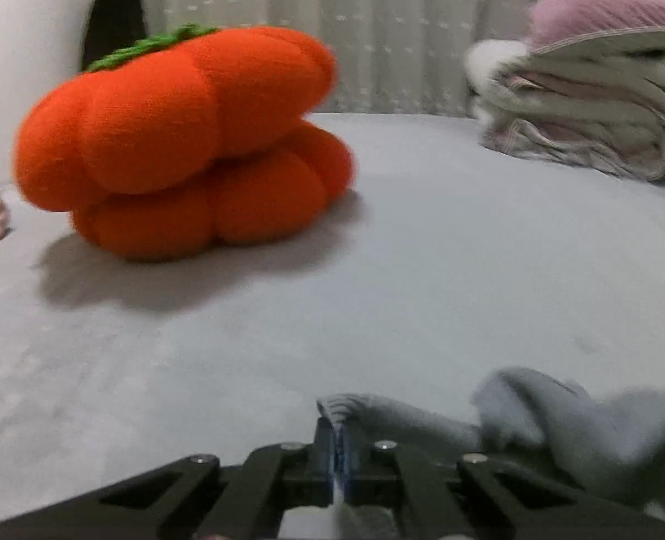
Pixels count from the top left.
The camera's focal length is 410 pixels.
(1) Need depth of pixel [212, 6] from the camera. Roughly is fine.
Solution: Roughly 191 cm
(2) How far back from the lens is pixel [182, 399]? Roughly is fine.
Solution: Roughly 22 cm
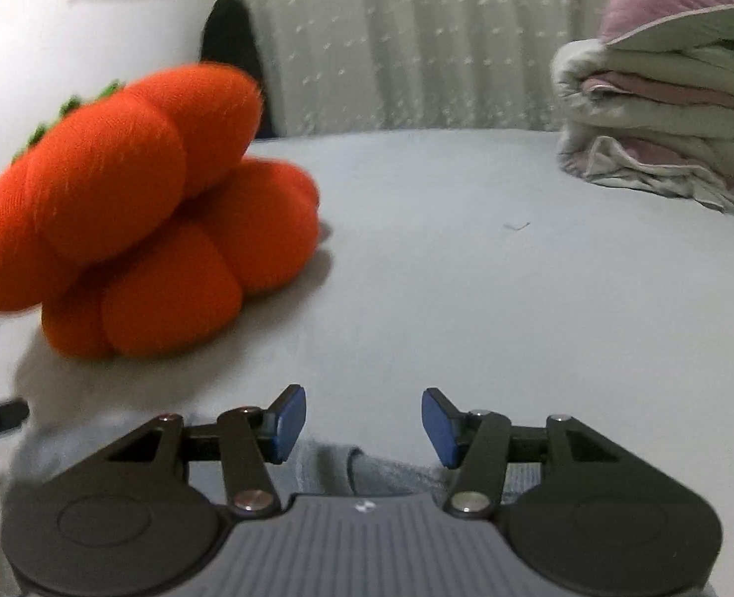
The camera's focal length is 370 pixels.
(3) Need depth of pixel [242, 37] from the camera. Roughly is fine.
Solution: Roughly 173 cm
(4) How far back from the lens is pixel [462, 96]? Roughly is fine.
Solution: Roughly 170 cm
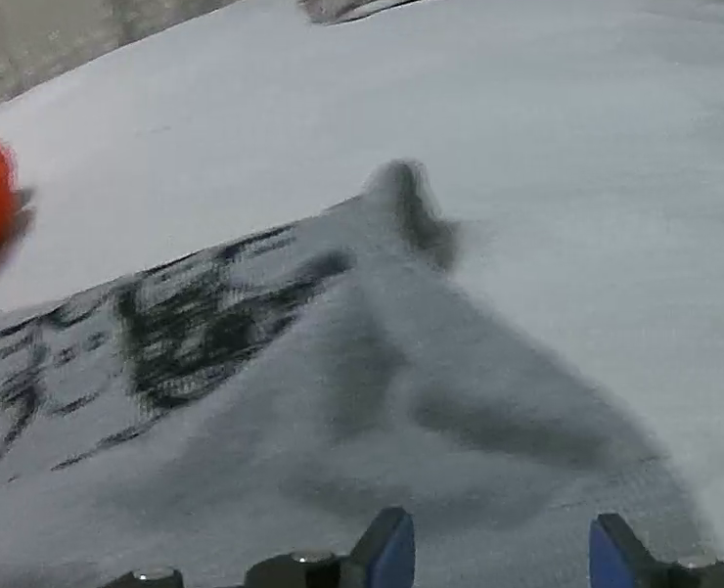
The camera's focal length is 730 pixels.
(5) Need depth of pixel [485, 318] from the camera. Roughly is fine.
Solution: Roughly 29 cm
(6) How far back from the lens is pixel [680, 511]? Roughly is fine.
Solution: Roughly 20 cm
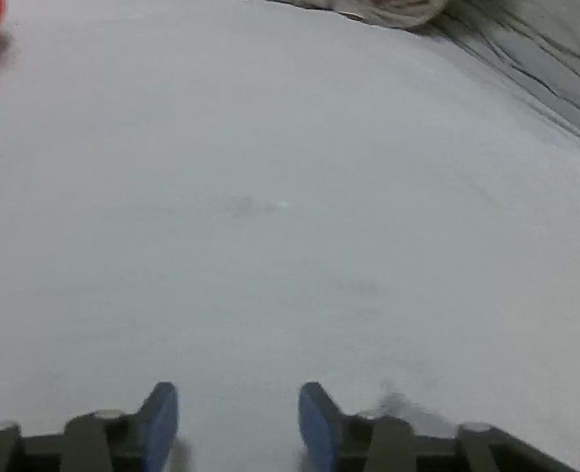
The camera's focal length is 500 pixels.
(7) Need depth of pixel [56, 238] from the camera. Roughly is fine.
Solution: Roughly 21 cm
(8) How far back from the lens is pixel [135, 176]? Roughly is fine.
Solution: Roughly 27 cm
